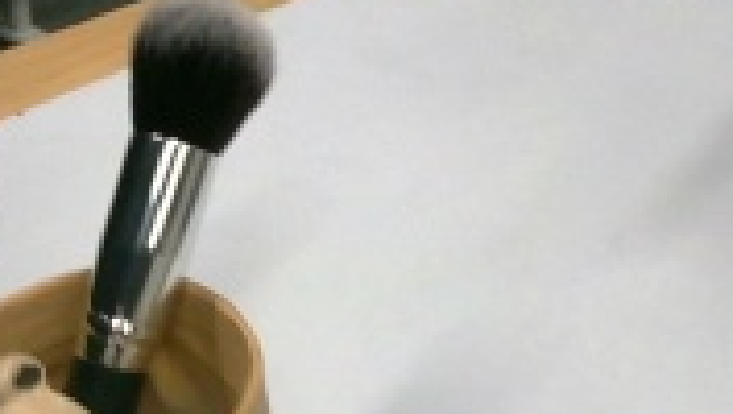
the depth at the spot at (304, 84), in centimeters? approximately 45.5 cm
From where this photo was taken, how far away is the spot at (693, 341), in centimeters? approximately 31.6 cm
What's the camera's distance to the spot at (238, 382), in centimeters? approximately 20.2 cm
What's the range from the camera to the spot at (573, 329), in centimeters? approximately 31.8 cm
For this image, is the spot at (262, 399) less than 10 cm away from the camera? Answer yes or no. no
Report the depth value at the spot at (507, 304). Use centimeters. approximately 32.6 cm
